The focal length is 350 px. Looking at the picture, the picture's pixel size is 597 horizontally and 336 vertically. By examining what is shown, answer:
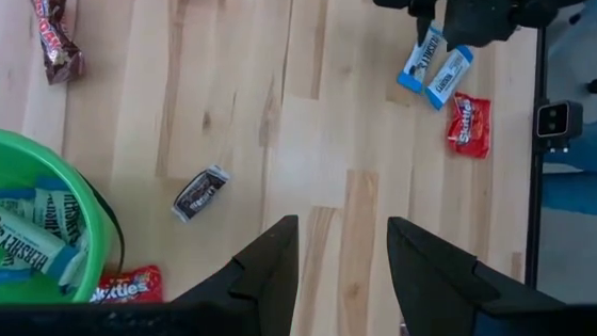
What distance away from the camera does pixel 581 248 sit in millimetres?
1460

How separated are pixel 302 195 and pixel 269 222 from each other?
0.163ft

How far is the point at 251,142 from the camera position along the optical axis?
15.90 inches

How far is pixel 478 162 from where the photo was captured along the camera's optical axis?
45.8 cm

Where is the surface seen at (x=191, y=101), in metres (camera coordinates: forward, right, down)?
(0.394, -0.120, -0.074)

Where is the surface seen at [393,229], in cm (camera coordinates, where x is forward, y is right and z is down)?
(9.8, 2.7, 1.8)

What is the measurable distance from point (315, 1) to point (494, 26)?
0.709ft

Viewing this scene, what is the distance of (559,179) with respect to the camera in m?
1.136

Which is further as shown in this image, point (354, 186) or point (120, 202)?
point (354, 186)

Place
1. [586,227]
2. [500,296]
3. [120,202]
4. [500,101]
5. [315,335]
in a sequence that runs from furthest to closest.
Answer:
[586,227], [500,101], [315,335], [120,202], [500,296]

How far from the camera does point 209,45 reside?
40.0 cm

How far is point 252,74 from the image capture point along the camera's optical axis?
0.408 meters

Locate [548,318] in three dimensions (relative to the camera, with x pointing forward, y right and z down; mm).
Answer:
(42, 32, 19)

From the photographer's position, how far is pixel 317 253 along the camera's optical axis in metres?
0.412

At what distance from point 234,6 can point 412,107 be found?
25.1cm

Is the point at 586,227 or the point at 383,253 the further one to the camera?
the point at 586,227

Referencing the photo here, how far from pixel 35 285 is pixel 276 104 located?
0.991 ft

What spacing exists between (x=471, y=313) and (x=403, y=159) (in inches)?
15.55

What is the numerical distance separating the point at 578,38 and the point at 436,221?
165.1 centimetres

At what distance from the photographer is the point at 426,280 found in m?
0.076

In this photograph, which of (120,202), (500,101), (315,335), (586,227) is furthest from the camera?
(586,227)

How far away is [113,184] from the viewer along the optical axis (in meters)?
0.375

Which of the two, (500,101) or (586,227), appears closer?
(500,101)
